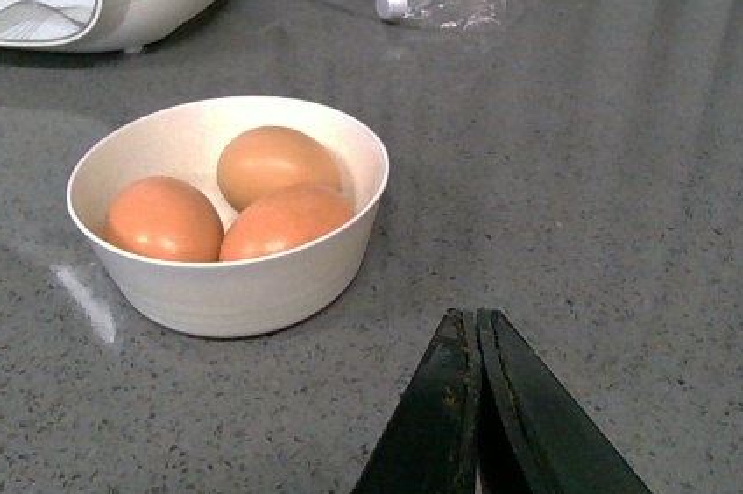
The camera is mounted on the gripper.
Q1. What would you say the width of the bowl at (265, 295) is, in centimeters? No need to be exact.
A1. 10 cm

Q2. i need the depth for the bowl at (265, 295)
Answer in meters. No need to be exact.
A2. 0.23 m

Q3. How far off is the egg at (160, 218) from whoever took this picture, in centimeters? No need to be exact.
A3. 24 cm

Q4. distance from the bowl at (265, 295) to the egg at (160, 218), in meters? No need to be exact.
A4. 0.05 m

